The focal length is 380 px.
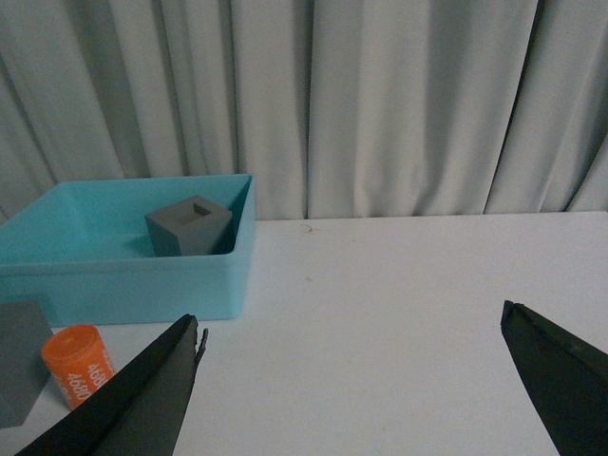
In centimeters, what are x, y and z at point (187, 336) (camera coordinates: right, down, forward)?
(-2.9, 2.6, 9.3)

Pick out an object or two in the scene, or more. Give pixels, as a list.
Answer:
- box [124, 275]

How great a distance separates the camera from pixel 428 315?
47.3cm

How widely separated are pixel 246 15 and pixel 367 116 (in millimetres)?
220

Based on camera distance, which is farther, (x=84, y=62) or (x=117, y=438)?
(x=84, y=62)

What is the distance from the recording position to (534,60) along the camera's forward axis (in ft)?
1.759

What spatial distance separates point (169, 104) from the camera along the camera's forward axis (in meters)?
0.580

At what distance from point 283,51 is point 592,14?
412 mm

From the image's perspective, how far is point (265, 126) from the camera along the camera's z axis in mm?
594

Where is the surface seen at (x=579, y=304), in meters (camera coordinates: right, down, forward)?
(0.354, 0.093, 0.483)

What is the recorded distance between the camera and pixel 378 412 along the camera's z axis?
14.20 inches

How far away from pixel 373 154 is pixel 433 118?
10.8cm

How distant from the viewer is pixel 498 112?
57.2 centimetres

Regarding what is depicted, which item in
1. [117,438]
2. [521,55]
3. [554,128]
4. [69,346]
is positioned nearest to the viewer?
[117,438]

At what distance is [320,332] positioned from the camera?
1.490ft

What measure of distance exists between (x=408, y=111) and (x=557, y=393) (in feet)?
1.842

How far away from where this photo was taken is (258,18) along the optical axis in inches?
19.83

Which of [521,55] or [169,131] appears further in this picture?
[169,131]
